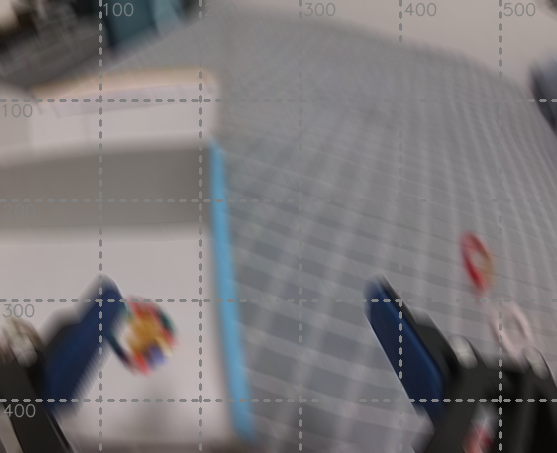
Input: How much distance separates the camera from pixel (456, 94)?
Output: 735 mm
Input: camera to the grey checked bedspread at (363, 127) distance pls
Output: 552 mm
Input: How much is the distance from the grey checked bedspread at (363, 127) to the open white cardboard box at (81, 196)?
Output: 495 mm
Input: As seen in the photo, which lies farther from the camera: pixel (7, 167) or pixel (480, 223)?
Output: pixel (480, 223)
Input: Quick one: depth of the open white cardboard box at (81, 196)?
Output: 264 mm
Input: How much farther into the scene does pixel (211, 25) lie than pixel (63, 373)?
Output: 842 mm
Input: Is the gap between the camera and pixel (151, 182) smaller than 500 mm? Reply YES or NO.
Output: YES
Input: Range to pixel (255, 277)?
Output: 302 mm
